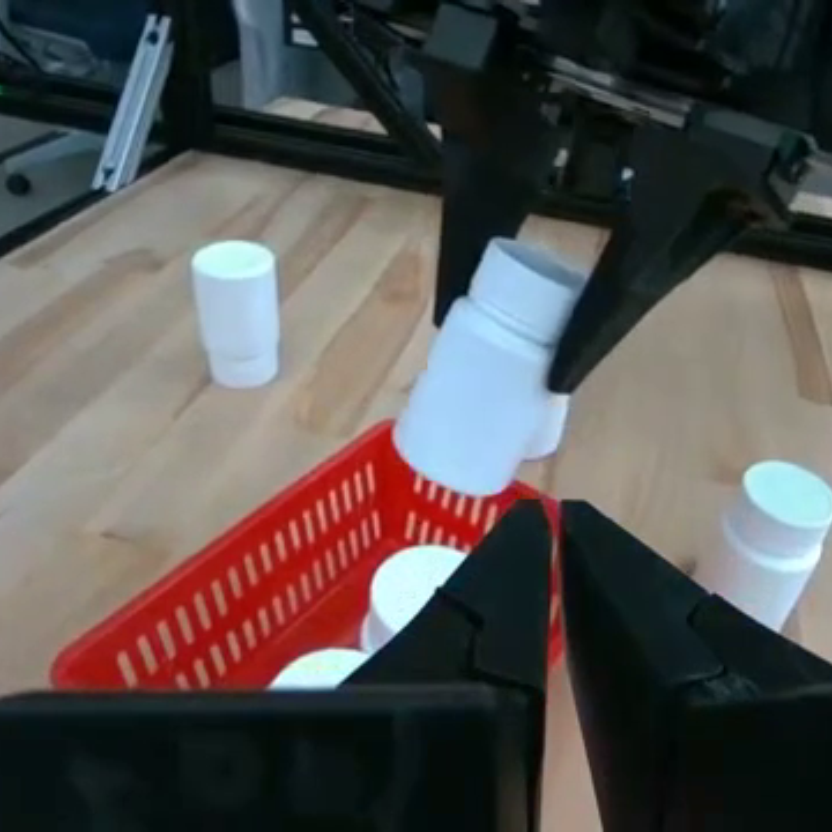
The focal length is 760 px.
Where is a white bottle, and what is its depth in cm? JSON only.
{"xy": [761, 565], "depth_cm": 28.2}
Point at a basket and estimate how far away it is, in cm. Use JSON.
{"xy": [262, 599], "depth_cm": 27.1}
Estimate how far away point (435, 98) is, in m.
0.21
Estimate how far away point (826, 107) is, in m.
0.15
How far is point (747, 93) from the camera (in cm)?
18.0
